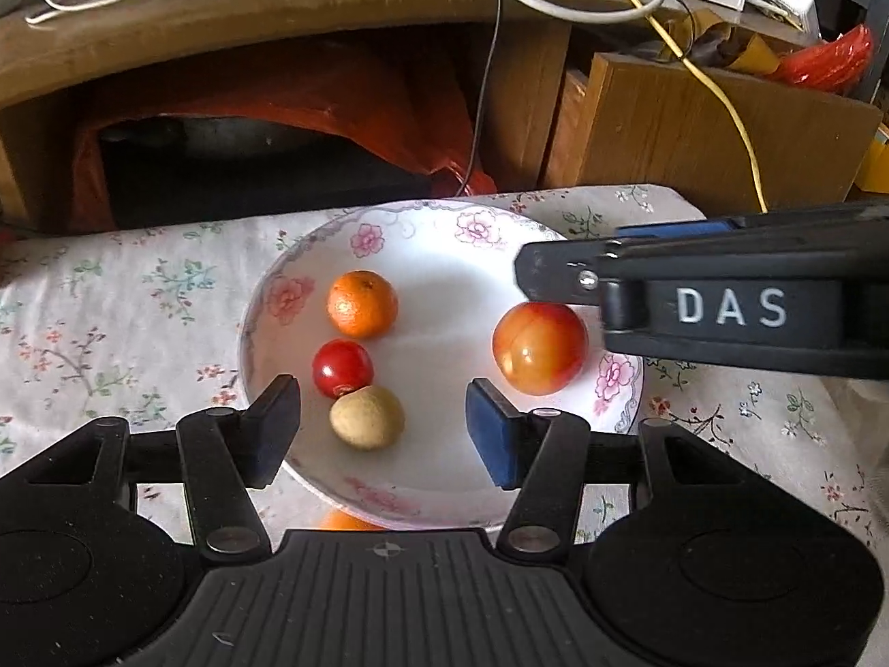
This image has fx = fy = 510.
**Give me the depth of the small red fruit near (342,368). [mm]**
I'd estimate 210 millimeters.

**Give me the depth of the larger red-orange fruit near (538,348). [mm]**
I'd estimate 205 millimeters.

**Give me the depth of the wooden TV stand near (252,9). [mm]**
I'd estimate 242 millimeters.

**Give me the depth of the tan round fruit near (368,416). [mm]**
I'd estimate 193 millimeters.

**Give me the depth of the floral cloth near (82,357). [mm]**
I'd estimate 239 millimeters.

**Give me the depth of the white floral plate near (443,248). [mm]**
I'd estimate 280 millimeters.

